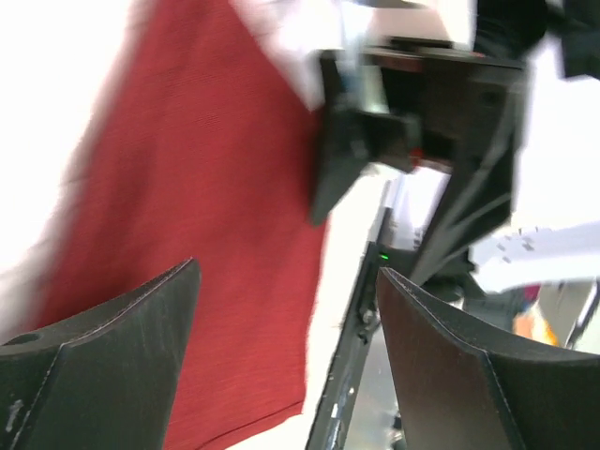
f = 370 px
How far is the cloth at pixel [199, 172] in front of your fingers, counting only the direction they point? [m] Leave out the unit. 0.059
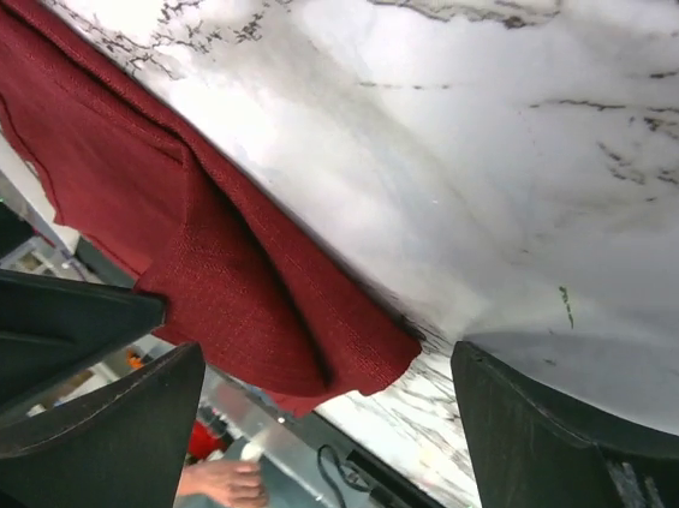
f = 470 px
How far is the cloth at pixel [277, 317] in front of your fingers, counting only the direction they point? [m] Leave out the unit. 0.032
